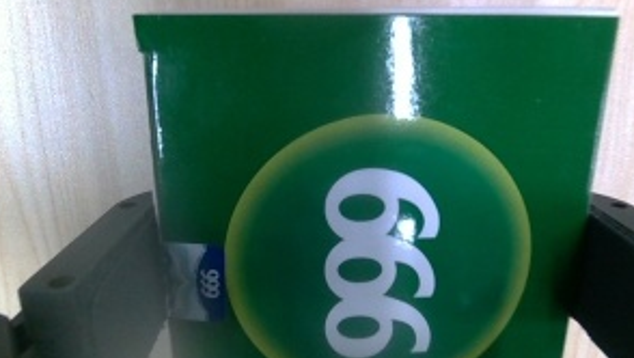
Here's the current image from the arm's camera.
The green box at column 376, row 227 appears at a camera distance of 0.075 m.
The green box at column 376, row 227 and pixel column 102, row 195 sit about 0.116 m from each other.
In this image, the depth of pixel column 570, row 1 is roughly 0.143 m.
